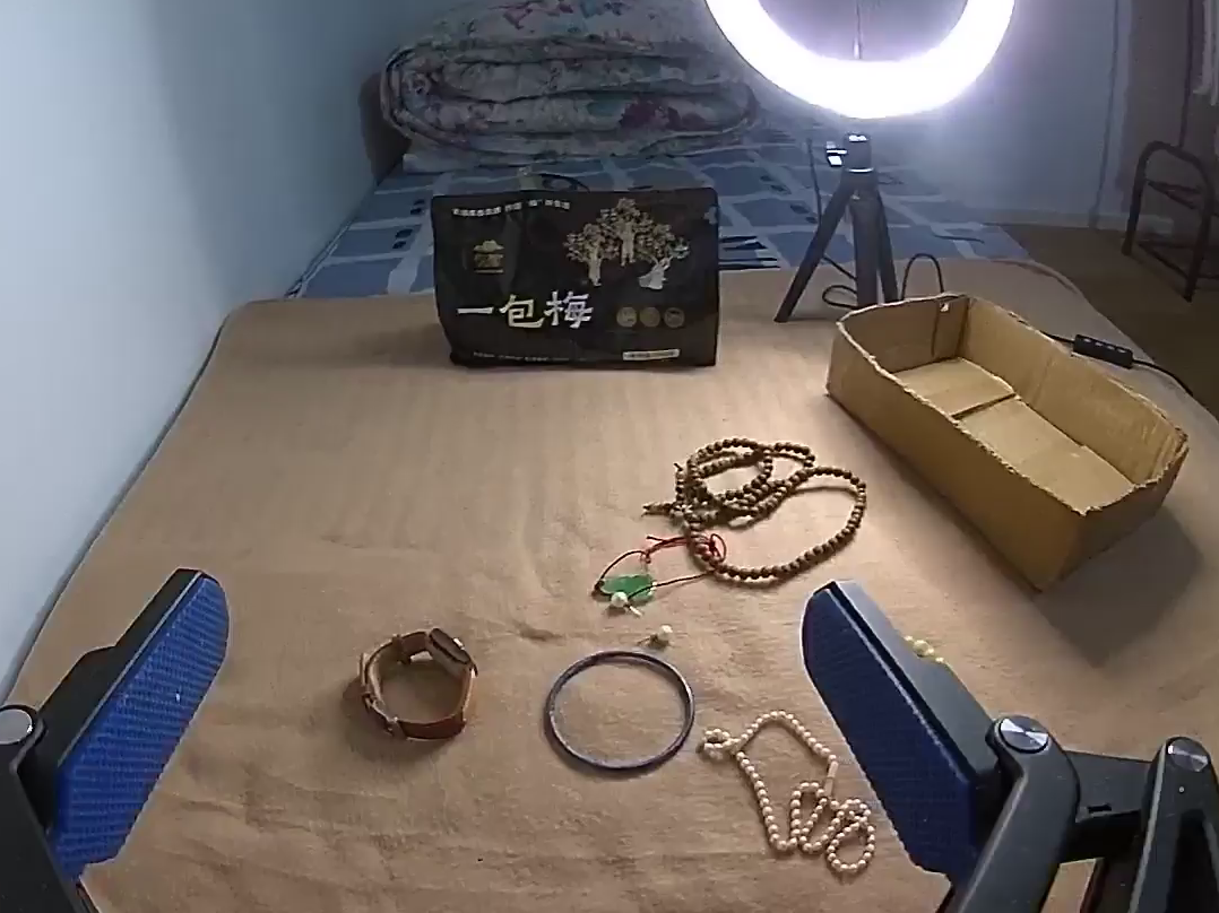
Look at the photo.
Q: In terms of width, is the black snack bag at (539, 274) smaller than 3 inches? (Y/N)
A: N
Q: Hey, how would you shift the black snack bag at (539, 274) so it ends up where the brown-strap watch at (446, 651) is? Use the camera's left/right, up/down and forward/back. [inches]
A: 2.2 to the left; 8.8 down; 9.4 back
